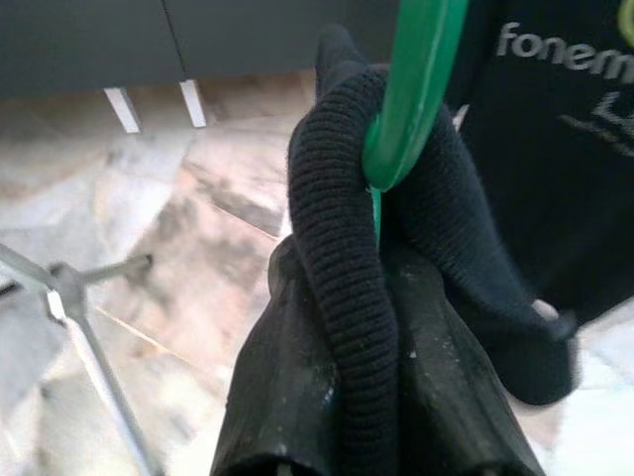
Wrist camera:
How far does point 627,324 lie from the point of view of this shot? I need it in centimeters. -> 78.9 cm
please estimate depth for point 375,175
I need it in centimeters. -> 6.4 cm
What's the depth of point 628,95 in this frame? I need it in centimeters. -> 37.1 cm
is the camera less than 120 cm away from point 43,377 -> yes
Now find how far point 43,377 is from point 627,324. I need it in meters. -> 1.151 m
